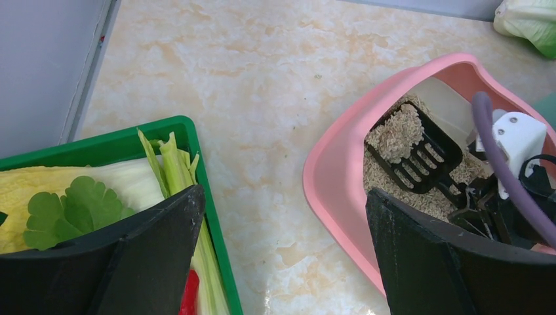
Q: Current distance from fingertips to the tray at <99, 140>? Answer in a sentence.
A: It's 31 cm.
